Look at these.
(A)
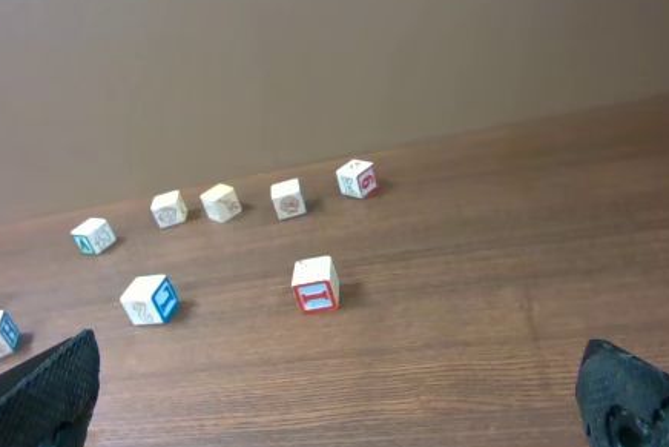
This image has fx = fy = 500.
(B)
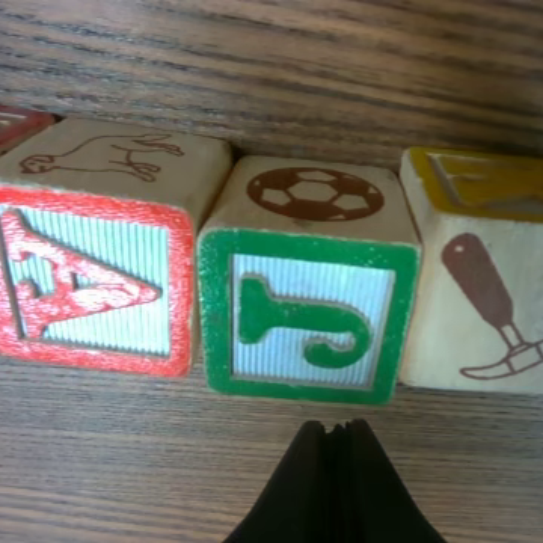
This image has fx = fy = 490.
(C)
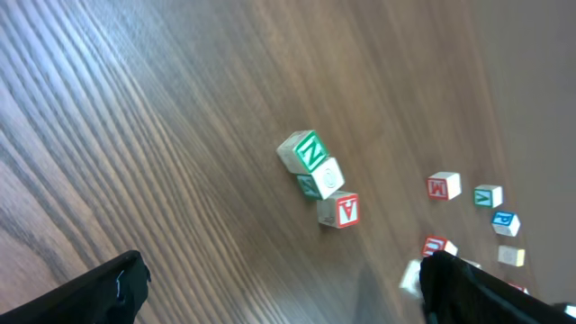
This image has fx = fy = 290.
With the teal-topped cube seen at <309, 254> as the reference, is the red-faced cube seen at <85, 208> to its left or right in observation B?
Left.
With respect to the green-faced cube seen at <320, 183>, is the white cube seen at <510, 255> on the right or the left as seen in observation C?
Right.
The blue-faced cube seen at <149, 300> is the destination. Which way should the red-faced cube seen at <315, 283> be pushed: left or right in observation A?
Left.
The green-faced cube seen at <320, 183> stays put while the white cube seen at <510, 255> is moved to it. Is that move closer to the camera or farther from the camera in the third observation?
Closer.
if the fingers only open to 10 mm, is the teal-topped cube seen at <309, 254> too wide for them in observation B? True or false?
True.
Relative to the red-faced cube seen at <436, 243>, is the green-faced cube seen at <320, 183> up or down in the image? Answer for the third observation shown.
Up.
